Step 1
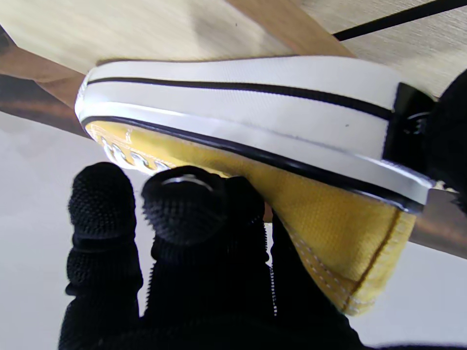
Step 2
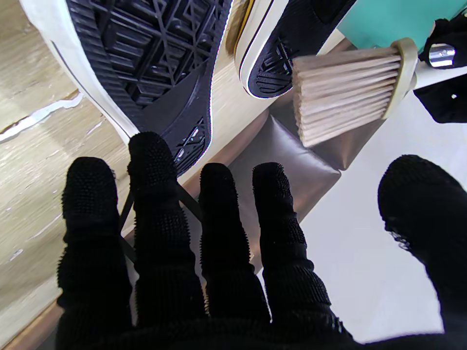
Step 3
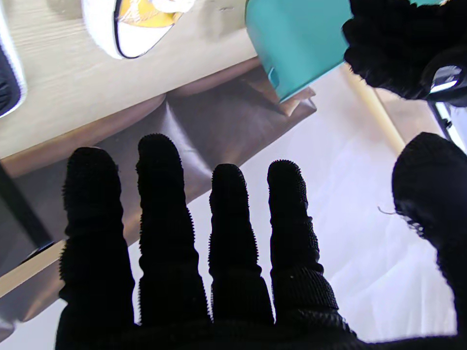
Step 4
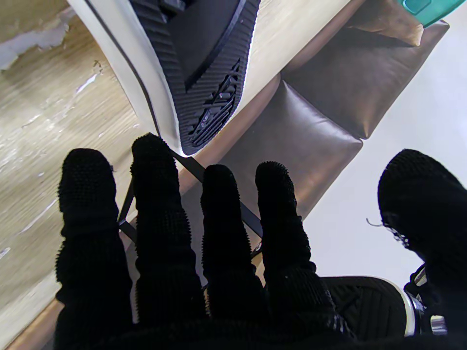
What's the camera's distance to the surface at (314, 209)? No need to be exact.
485 mm.
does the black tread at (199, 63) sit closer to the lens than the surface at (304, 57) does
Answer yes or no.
Yes.
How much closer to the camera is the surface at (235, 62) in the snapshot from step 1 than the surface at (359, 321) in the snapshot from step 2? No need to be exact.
389 mm.
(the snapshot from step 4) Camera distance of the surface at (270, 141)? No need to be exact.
503 mm.
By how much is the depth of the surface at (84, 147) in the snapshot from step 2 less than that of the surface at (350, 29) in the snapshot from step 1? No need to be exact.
93 mm.
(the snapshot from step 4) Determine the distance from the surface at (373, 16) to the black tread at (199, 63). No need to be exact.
652 mm.
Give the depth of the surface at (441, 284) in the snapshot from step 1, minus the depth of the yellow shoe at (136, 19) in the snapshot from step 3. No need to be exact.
194 mm.
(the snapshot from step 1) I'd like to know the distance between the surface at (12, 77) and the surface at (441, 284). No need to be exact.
640 mm.
